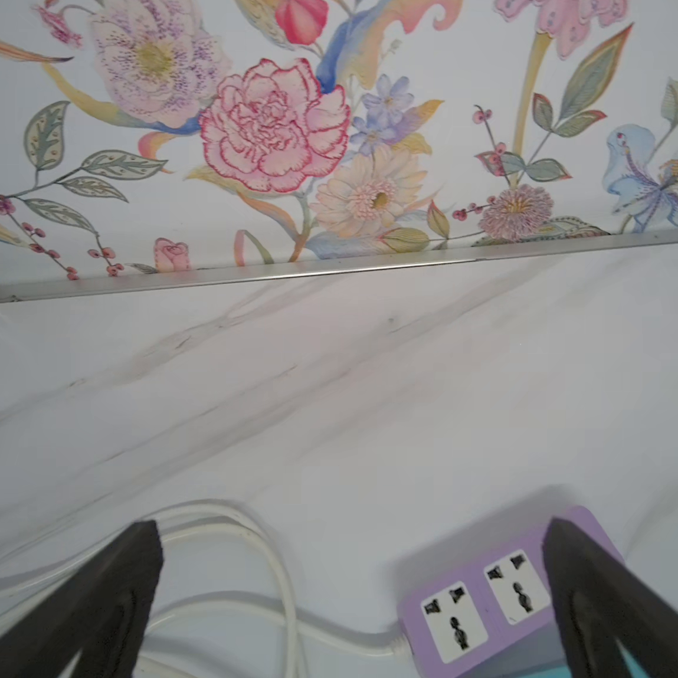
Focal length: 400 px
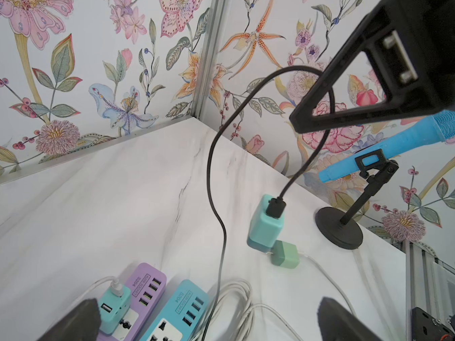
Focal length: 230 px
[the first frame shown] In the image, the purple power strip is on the right.
